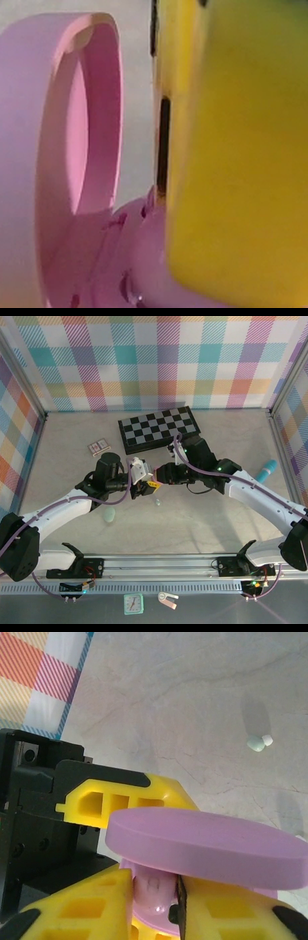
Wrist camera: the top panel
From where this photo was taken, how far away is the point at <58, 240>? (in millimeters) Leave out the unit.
84
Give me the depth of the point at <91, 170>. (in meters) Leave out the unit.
0.104
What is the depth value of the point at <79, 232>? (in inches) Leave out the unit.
3.6
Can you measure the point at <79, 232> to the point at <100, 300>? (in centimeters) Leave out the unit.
2.4
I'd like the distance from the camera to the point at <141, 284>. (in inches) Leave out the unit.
2.8
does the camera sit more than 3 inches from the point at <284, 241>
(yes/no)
no
